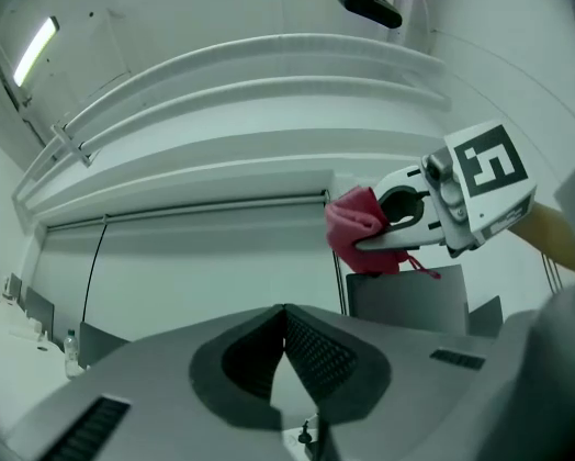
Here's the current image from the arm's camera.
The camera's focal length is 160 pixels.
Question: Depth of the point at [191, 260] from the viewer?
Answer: 840 millimetres.

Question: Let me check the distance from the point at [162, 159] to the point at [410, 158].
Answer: 1566 millimetres.

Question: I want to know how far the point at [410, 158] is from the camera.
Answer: 858 millimetres.

